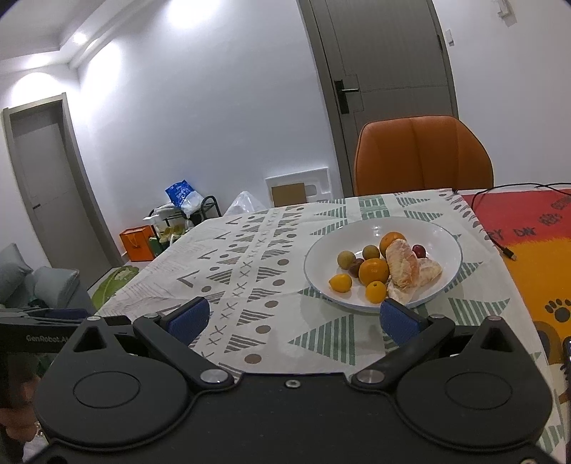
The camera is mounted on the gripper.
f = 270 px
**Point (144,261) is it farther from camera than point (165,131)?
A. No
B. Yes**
B

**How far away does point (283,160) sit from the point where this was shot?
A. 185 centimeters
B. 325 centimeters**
A

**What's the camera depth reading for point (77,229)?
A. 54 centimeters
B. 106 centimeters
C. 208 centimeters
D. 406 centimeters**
C

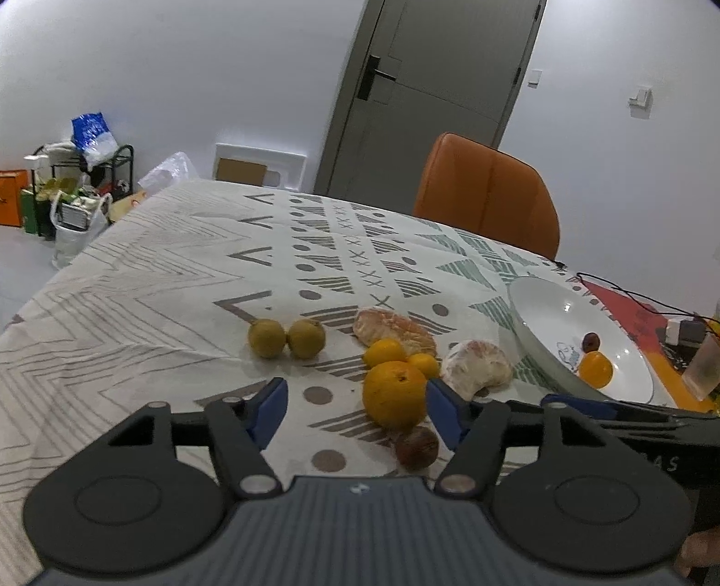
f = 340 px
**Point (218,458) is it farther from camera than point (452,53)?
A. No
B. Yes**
A

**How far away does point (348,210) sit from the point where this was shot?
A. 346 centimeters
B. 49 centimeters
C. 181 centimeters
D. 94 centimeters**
B

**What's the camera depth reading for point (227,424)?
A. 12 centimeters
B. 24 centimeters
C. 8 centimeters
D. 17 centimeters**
C

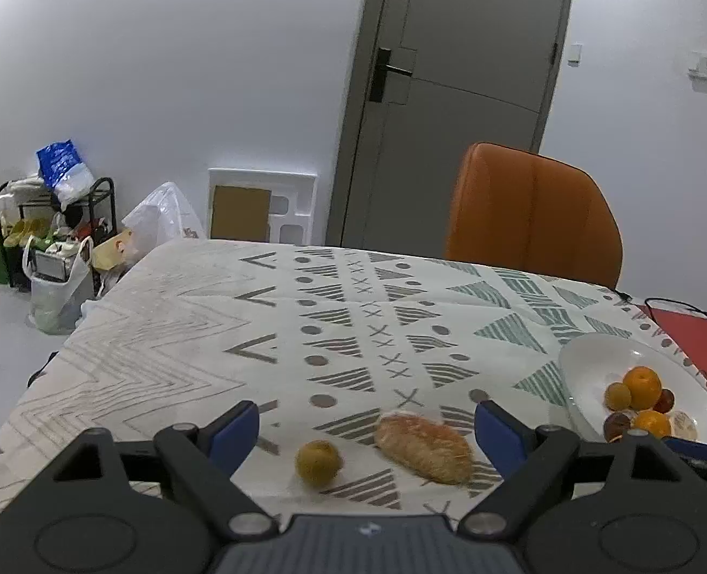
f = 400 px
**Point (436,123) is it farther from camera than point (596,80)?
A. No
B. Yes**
B

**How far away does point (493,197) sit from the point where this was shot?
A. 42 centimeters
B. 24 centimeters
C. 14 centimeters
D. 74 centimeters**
D

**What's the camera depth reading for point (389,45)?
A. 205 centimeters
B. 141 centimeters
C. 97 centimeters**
B

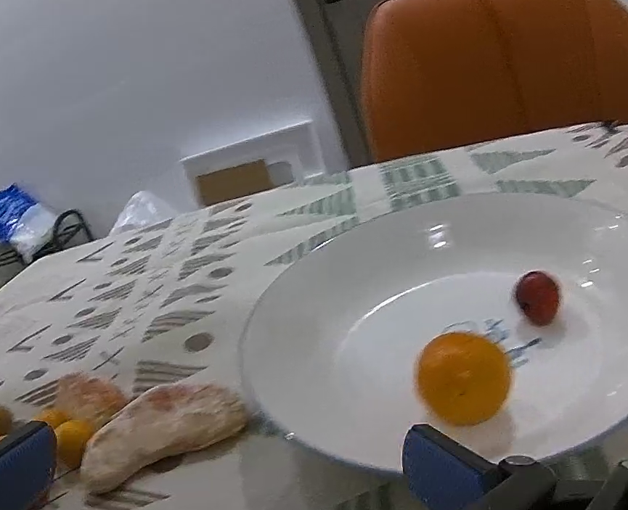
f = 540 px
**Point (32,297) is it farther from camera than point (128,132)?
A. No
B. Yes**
A

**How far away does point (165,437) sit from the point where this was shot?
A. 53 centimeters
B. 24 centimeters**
B

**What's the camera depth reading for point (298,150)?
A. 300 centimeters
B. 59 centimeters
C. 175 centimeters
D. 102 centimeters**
C

